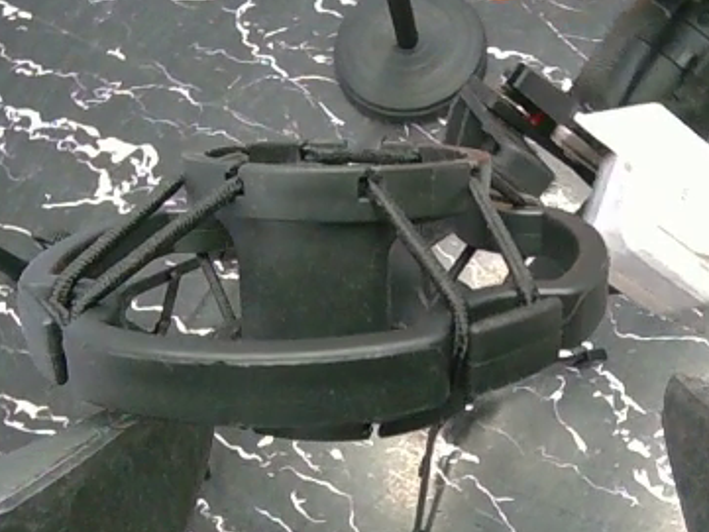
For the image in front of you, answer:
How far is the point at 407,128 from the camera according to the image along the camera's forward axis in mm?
570

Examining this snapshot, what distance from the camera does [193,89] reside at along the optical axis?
24.16 inches

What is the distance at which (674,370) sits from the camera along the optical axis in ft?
1.56

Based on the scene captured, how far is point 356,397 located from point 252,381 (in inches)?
0.51

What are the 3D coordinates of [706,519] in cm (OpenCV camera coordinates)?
(5.8, 4.2, 12.0)

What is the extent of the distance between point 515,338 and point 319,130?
490 mm

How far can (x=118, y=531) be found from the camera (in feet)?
0.36

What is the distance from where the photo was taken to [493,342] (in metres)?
0.10

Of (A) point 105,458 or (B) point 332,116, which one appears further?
(B) point 332,116

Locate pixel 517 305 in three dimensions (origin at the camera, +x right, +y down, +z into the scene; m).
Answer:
(0.024, 0.006, 0.112)

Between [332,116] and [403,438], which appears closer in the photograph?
[403,438]

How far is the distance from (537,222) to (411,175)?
41mm

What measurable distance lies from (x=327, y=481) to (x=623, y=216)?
340 millimetres

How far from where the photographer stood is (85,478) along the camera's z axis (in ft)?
0.33

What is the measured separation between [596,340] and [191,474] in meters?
0.40

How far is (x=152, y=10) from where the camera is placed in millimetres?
646

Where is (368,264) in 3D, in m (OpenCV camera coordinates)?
(0.002, 0.000, 0.111)

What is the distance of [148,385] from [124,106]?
558mm

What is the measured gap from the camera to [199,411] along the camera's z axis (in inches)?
3.91

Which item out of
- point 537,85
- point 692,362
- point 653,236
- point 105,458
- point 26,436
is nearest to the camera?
point 105,458

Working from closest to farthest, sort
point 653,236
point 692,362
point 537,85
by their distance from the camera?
point 653,236
point 537,85
point 692,362

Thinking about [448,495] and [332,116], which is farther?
[332,116]

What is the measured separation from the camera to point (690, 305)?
0.22 m
